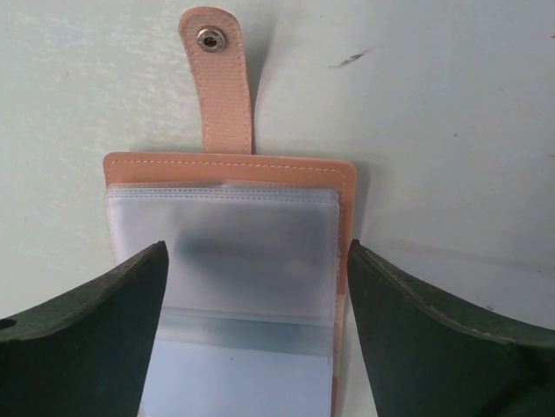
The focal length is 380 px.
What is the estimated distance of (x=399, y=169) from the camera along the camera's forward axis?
0.150 meters

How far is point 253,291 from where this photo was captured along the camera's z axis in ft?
0.523

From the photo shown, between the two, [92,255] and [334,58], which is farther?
[92,255]

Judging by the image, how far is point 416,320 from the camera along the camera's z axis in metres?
0.085

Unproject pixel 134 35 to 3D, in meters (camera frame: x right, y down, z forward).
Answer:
(-0.059, -0.071, 0.151)

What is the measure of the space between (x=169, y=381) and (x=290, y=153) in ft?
0.403

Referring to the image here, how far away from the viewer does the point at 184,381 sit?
178mm

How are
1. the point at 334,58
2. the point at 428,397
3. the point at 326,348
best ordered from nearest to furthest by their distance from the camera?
the point at 428,397 < the point at 334,58 < the point at 326,348

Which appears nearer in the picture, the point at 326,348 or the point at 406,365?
the point at 406,365

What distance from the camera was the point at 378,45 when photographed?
5.49 inches

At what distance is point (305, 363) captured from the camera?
0.544ft

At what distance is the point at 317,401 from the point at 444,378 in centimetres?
11.5

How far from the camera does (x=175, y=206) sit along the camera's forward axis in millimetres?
150

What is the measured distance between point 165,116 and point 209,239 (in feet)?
0.183

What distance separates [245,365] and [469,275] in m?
0.103

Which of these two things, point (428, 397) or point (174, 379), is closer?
point (428, 397)

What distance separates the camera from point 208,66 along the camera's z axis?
0.138 meters

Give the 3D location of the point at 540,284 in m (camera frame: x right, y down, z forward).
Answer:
(0.104, 0.030, 0.154)

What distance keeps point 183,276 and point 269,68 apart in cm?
9.2

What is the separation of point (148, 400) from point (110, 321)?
4.72 inches

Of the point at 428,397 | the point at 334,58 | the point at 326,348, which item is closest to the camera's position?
the point at 428,397

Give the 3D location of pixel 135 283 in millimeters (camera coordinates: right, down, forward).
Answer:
(-41, 21, 107)

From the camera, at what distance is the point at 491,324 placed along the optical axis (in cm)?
7.6
